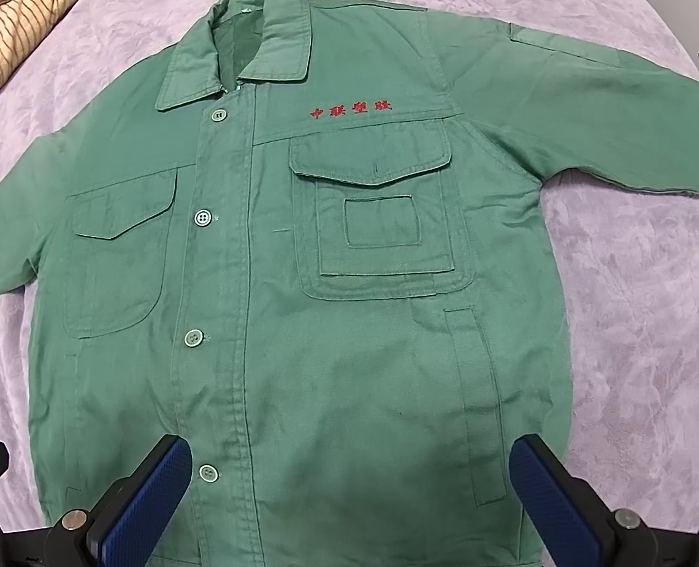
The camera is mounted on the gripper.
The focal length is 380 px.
- Is the surface at (x=634, y=480) out past 80 mm from the camera?
= yes
- Going by depth from the camera, is the surface at (x=384, y=509) the nearer one relative to the surface at (x=294, y=66)?
= yes
- Tell me which of the surface at (x=163, y=181) and the surface at (x=197, y=535) sits nearer to the lens.
= surface at (x=197, y=535)
- Straight-line distance, the surface at (x=586, y=278) to the surface at (x=163, y=181)? I need it in millimetres. Leave out the unit.
= 382
